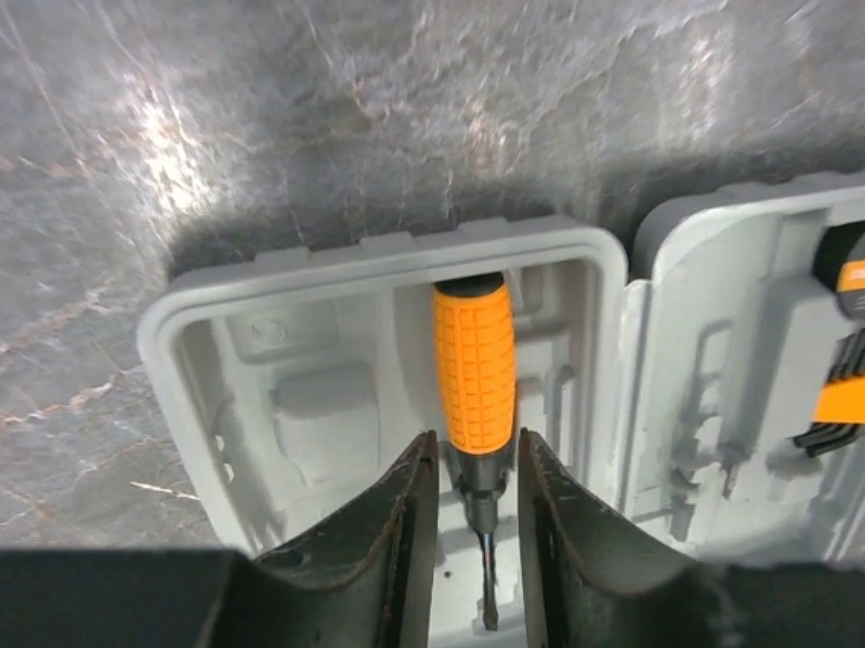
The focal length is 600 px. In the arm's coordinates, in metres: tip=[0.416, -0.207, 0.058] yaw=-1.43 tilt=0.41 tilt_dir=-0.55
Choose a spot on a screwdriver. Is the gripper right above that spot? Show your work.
Screwdriver: pixel (470, 305)
Going straight down, the gripper lands at: (456, 398)
Error right in the image ≈ 0.004 m
Error up in the image ≈ 0.029 m
Image right, in the arm's axes = (cos(yaw), sin(yaw)) = (cos(-1.43), sin(-1.43)) = (0.140, -0.990)
Image up, in the arm's axes = (-sin(yaw), cos(yaw)) = (0.990, 0.140)
Move = error right × image right + error up × image up = 0.004 × (0.140, -0.990) + 0.029 × (0.990, 0.140) = (0.029, 0.000) m
New position = tip + move = (0.416, -0.207) + (0.029, 0.000) = (0.445, -0.207) m
Length of the move = √(0.029² + 0.000²) = 0.029 m
Lined up (within 0.02 m)? 0.029 ≥ 0.02, so no
